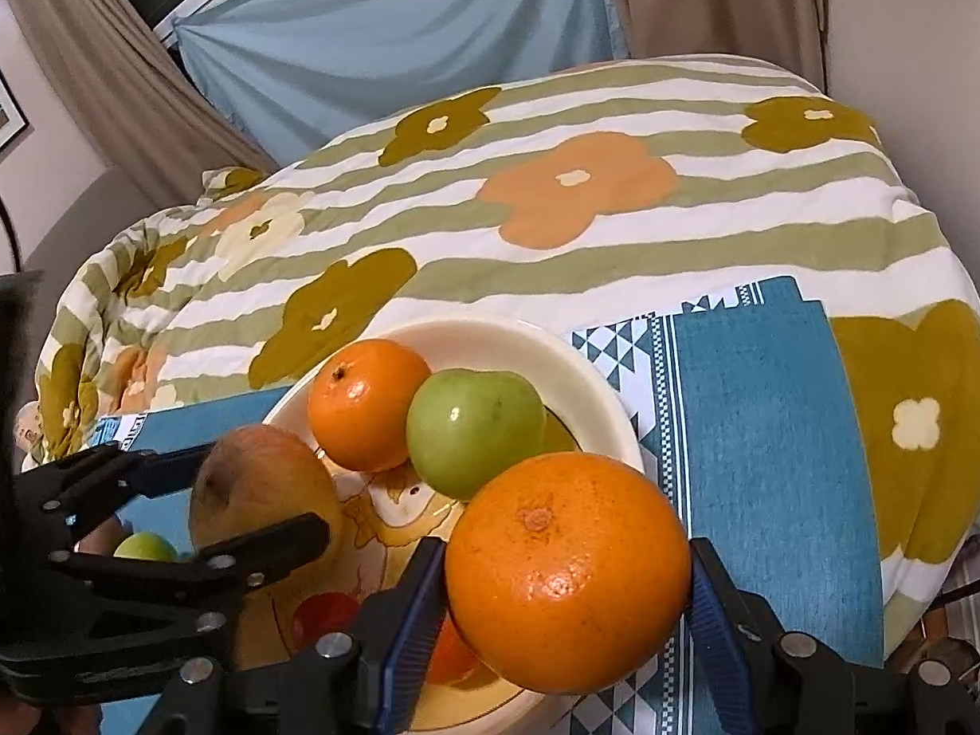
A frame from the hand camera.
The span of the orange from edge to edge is 5.5 cm.
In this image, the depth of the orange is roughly 9.3 cm.
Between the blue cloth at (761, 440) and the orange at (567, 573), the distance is 12.0 cm.
